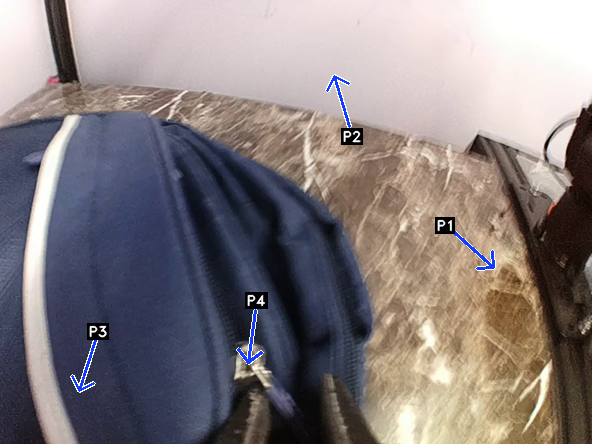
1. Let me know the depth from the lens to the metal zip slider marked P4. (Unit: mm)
About 97 millimeters.
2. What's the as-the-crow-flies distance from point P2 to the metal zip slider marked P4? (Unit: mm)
About 397 millimeters.
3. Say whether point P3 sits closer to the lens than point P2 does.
Yes.
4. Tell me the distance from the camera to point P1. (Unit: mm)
About 225 millimeters.
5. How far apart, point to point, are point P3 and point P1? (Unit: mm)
About 279 millimeters.
